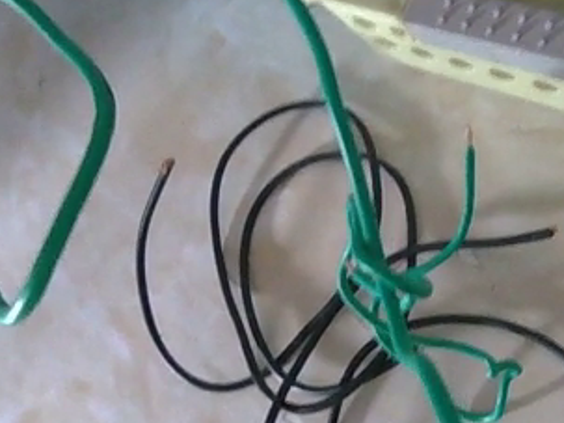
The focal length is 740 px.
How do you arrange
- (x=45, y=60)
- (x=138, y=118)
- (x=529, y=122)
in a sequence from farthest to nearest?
(x=45, y=60) → (x=138, y=118) → (x=529, y=122)

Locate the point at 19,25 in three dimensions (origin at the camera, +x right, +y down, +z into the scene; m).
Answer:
(-0.129, -0.093, 0.387)

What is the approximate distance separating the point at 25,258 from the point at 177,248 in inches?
3.23

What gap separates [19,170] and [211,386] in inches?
5.97

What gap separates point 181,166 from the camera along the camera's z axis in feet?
1.003

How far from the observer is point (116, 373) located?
0.966ft

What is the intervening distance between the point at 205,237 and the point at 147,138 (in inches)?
2.24

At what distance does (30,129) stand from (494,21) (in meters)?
0.260

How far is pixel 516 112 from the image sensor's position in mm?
235

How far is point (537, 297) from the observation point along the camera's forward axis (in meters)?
0.216

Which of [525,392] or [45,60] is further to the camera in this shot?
[45,60]

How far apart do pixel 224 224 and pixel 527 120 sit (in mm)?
121

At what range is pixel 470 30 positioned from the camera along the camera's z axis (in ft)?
0.519

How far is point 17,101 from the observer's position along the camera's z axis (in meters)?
0.371

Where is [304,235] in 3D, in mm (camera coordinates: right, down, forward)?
(9, 9, 267)

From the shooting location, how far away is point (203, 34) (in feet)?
1.049

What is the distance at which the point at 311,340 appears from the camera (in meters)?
0.249

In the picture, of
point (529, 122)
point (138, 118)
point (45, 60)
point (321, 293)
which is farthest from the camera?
point (45, 60)

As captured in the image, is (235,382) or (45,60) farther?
(45,60)

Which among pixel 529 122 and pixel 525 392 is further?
pixel 529 122

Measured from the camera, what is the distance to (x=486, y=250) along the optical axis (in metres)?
0.229

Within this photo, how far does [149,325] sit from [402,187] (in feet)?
0.367

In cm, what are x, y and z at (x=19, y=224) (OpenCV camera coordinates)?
(-11.4, 0.5, 34.5)
